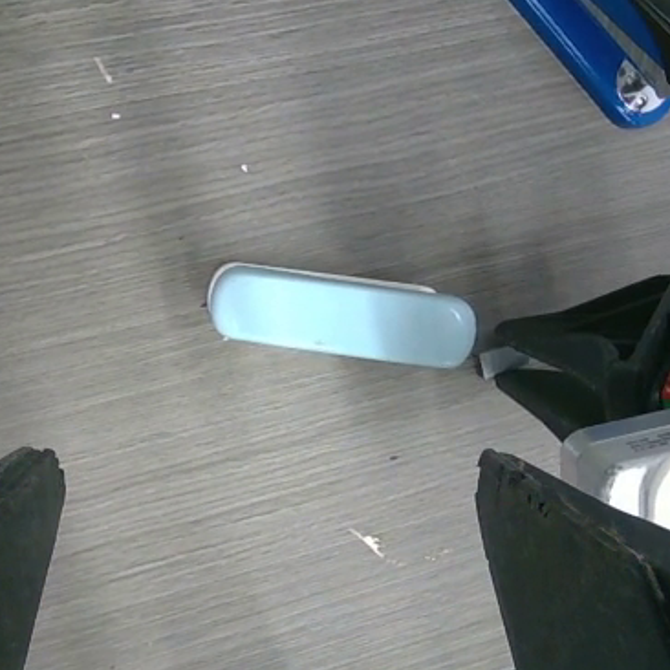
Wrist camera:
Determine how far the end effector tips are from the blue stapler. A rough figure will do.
241mm
